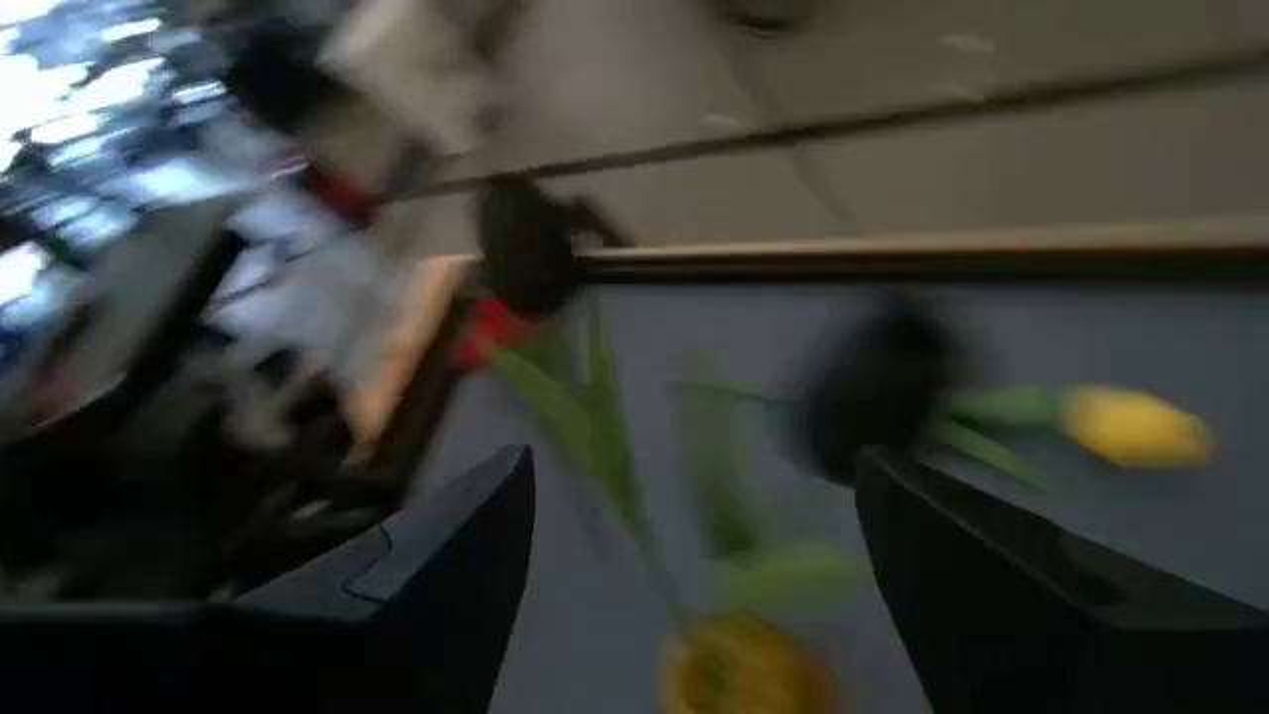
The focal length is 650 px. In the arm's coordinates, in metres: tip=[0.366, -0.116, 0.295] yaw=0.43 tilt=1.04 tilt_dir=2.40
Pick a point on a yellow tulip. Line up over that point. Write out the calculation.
Yellow tulip: at (1121, 423)
Spot straight below the gripper: (999, 662)
Offset right in the picture: about 0.087 m
Offset up in the picture: about 0.100 m
Picture right, in the arm's axes = (cos(yaw), sin(yaw)) = (cos(0.43), sin(0.43)) = (0.909, 0.417)
Picture up, in the arm's axes = (-sin(yaw), cos(yaw)) = (-0.417, 0.909)
Move = offset right * picture right + offset up * picture up = 0.087 * (0.909, 0.417) + 0.100 * (-0.417, 0.909) = (0.037, 0.127) m
New position = tip + move = (0.366, -0.116) + (0.037, 0.127) = (0.403, 0.011) m
Length of the move = sqrt(0.037^2 + 0.127^2) = 0.132 m
Lined up before the move (within 0.02 m)? 0.132 >= 0.02, so no
